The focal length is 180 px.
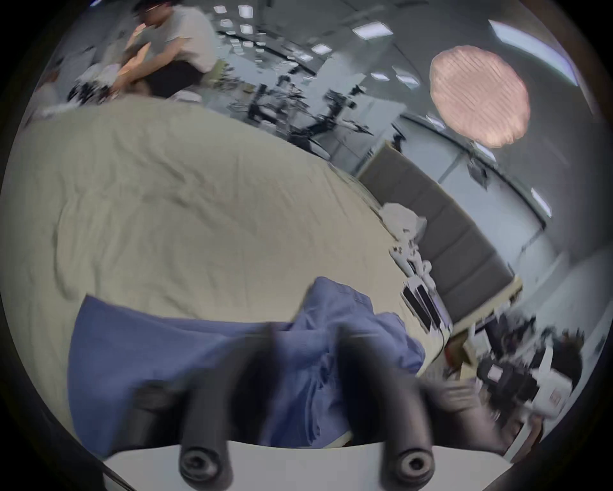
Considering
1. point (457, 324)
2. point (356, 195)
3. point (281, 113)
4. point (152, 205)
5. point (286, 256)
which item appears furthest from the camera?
point (281, 113)

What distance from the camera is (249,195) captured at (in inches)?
13.85

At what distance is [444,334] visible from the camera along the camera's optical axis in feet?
1.610

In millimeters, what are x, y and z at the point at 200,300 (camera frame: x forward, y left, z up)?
(168, 114, -59)

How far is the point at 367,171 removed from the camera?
119.4cm

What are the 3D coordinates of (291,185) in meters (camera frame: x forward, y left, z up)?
(0.513, 0.044, 0.177)

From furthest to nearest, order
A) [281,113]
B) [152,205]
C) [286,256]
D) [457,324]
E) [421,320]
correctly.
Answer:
[281,113] → [457,324] → [421,320] → [286,256] → [152,205]

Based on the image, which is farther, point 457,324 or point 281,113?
point 281,113

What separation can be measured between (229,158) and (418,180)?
97.2 cm

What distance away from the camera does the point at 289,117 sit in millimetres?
3513

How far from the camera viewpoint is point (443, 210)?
29.05 inches

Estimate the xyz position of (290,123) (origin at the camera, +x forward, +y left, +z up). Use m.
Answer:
(3.611, 0.387, 2.868)

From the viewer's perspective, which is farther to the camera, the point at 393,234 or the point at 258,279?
the point at 393,234

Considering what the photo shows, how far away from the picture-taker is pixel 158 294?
140mm

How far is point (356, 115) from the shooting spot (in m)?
3.032

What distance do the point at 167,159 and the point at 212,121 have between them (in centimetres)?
42.2

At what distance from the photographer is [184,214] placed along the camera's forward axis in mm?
223

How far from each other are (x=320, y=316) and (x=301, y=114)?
177.83 inches

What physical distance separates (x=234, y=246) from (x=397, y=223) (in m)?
0.783

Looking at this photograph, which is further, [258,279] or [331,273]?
[331,273]

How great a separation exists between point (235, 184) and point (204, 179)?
69 mm

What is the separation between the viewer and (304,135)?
2451mm

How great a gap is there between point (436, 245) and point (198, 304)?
0.962m
